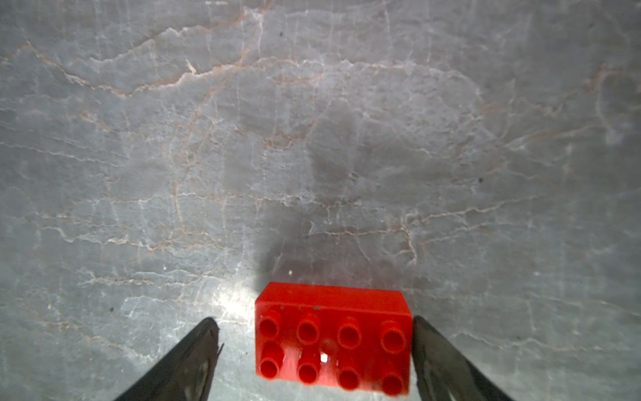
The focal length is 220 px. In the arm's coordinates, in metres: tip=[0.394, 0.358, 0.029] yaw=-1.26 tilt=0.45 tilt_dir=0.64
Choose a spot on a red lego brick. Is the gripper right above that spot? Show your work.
Red lego brick: at (333, 336)
Spot straight below the gripper: (315, 327)
Gap right in the picture: about 0.009 m
Gap up in the picture: about 0.000 m
Picture right, in the arm's axes = (cos(yaw), sin(yaw)) = (cos(-1.26), sin(-1.26)) = (0.306, -0.952)
Picture up, in the arm's axes = (-sin(yaw), cos(yaw)) = (0.952, 0.306)
Move = gap right * picture right + gap up * picture up = 0.009 * (0.306, -0.952) + 0.000 * (0.952, 0.306) = (0.003, -0.009) m
Goal = tip + move = (0.394, 0.358) + (0.003, -0.009) = (0.397, 0.349) m
Length of the move = sqrt(0.003^2 + (-0.009)^2) = 0.009 m
Lined up (within 0.02 m)? 0.009 < 0.02, so yes
